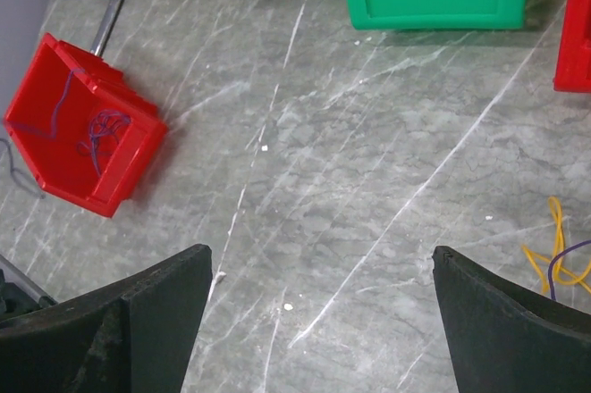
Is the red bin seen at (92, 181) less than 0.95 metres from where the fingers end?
yes
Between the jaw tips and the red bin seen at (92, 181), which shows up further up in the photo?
the red bin seen at (92, 181)
